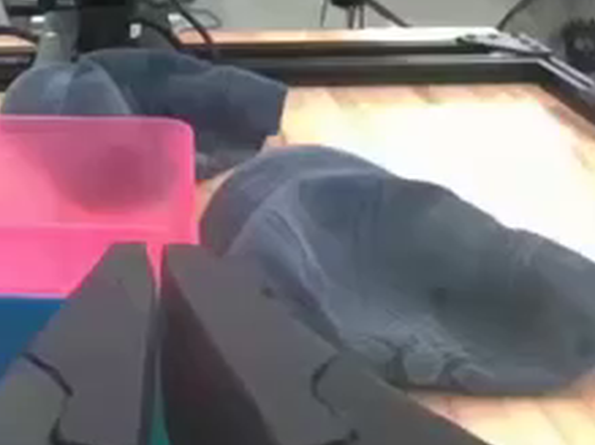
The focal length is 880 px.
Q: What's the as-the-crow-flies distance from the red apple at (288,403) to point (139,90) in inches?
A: There isn't a red apple in this view.
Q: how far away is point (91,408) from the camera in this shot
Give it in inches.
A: It's 2.5 in away.
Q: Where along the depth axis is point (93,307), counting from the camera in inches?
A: The camera is 3.2 in from point (93,307).
